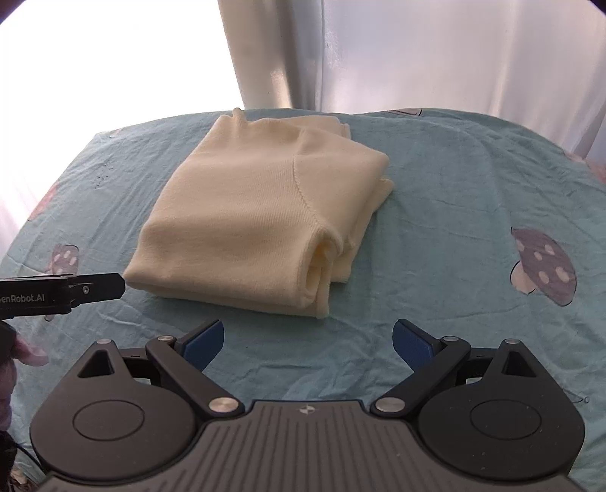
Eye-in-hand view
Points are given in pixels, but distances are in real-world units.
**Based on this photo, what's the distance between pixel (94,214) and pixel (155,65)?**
approximately 33.3 centimetres

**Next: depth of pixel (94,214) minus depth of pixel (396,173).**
approximately 5.2 centimetres

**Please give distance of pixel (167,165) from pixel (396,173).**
approximately 33.7 centimetres

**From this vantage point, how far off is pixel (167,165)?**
approximately 38.8 centimetres

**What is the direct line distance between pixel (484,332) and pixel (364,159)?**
approximately 18.9 centimetres

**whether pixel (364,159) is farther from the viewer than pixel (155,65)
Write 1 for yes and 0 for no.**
0

